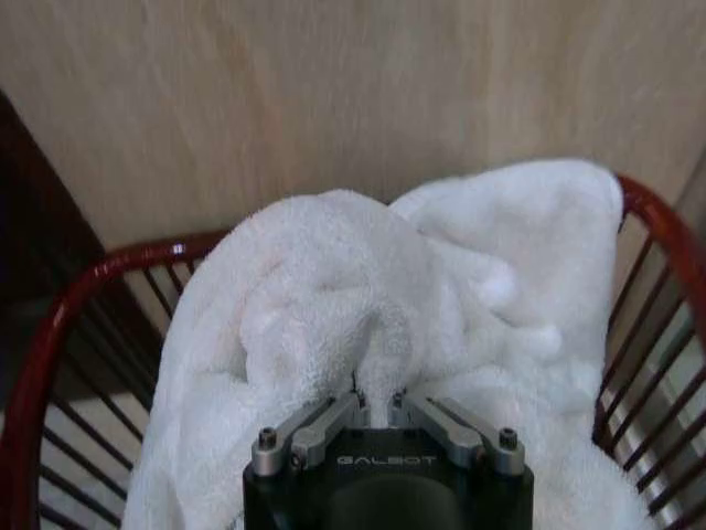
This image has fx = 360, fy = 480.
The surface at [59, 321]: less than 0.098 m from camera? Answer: no
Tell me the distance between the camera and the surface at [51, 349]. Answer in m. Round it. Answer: 0.23 m
